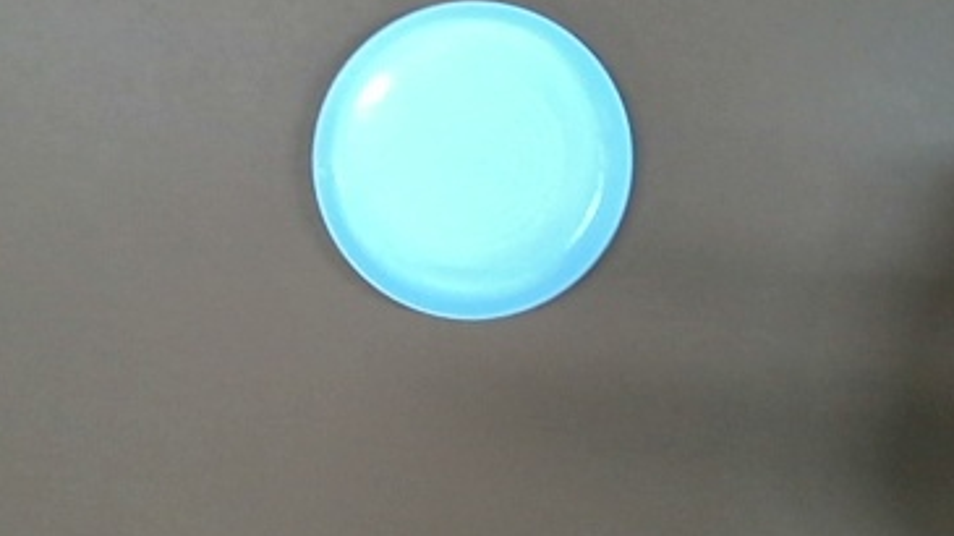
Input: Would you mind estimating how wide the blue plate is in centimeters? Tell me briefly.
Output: Measured across, the blue plate comes to 18.8 cm.
